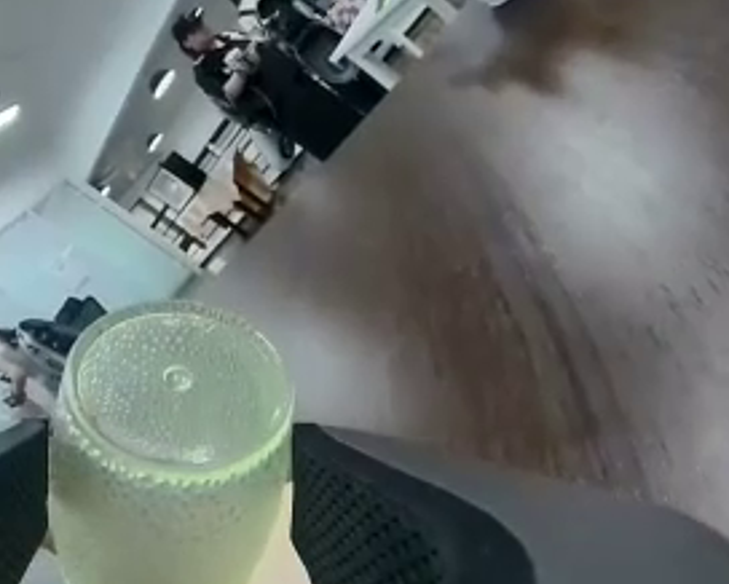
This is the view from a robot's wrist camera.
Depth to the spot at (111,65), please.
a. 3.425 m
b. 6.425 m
a.
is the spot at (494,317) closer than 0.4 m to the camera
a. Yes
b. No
a.
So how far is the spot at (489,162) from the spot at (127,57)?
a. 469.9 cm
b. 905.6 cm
a.
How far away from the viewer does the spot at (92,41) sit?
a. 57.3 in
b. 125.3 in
b.
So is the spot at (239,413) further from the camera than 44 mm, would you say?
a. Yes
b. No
a.
